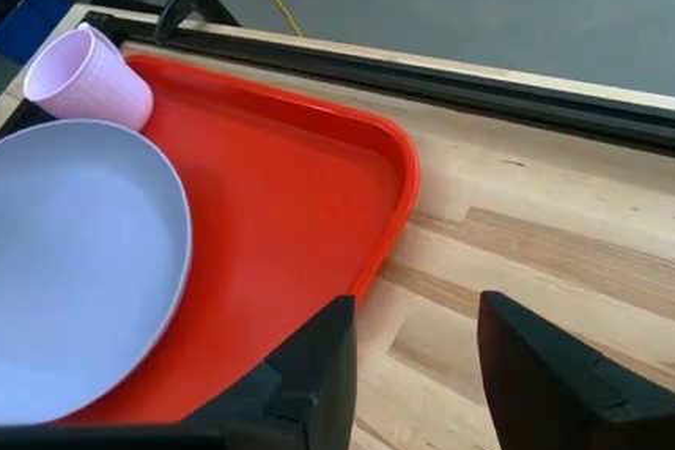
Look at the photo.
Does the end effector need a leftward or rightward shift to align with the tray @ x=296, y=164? left
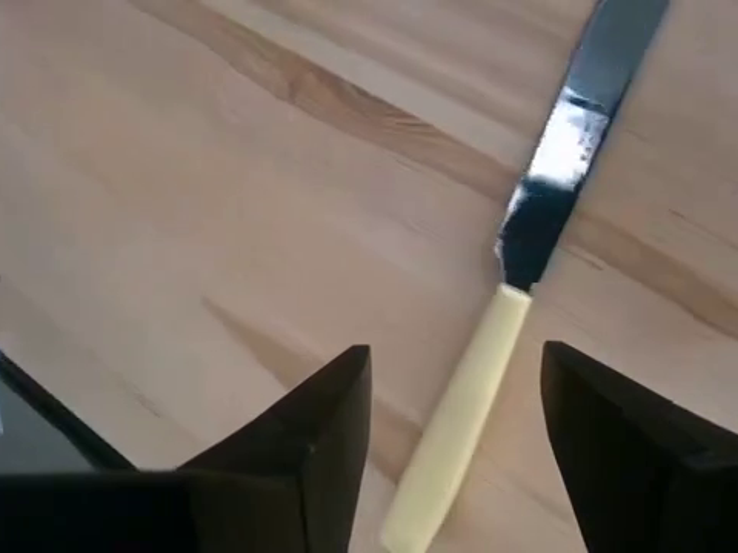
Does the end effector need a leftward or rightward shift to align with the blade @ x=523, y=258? right
